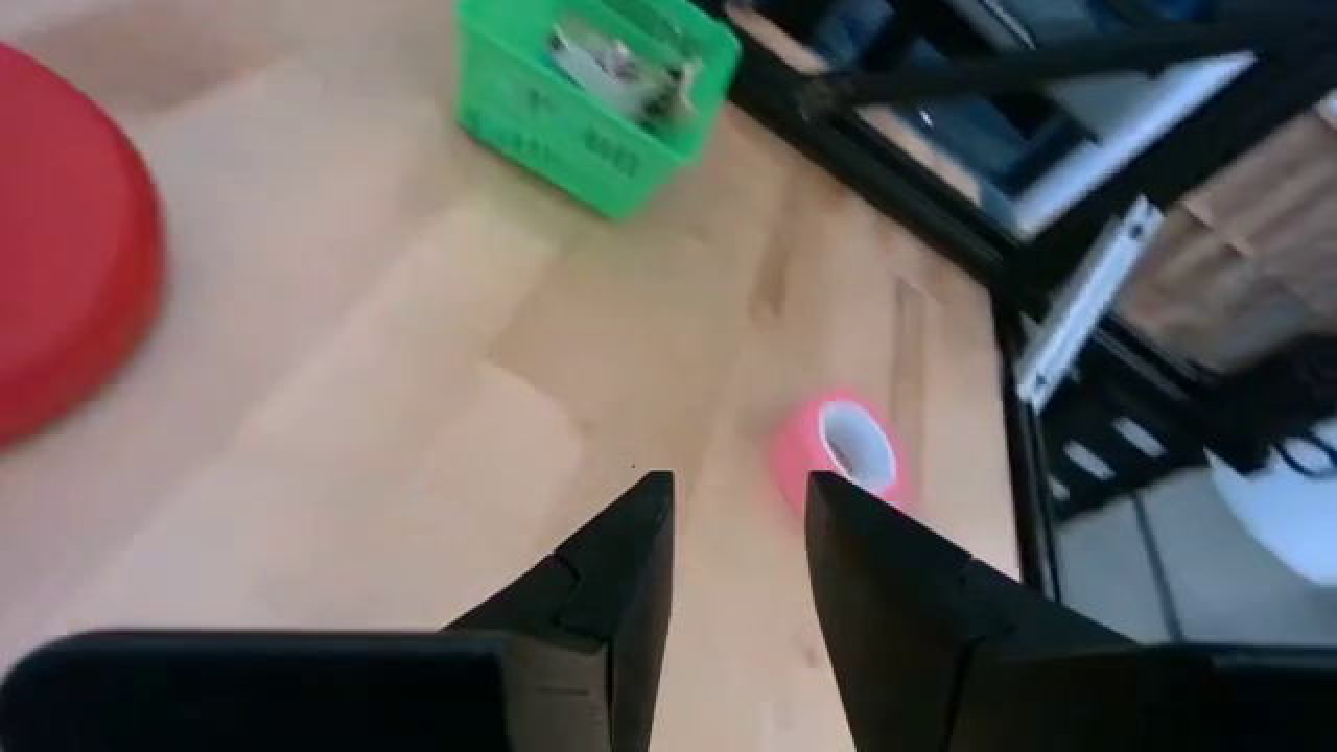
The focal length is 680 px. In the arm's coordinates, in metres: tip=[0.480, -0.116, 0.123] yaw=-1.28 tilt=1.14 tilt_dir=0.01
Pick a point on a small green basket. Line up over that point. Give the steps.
Small green basket: pixel (527, 111)
Spot straight below the gripper: (478, 698)
Gap right in the picture ≈ -0.038 m (measured parallel to the ground, though from here the point appears right of the landing spot)
Gap up in the picture ≈ 0.229 m
Picture right, in the arm's axes = (cos(yaw), sin(yaw)) = (cos(-1.28), sin(-1.28)) = (0.287, -0.958)
Picture up, in the arm's axes = (-sin(yaw), cos(yaw)) = (0.958, 0.287)
Move = gap right × picture right + gap up × picture up = -0.038 × (0.287, -0.958) + 0.229 × (0.958, 0.287) = (0.208, 0.102) m
New position = tip + move = (0.480, -0.116) + (0.208, 0.102) = (0.688, -0.014) m
Distance to move = √(0.208² + 0.102²) = 0.232 m
Lined up to begin with (within 0.02 m)? 0.232 ≥ 0.02, so no
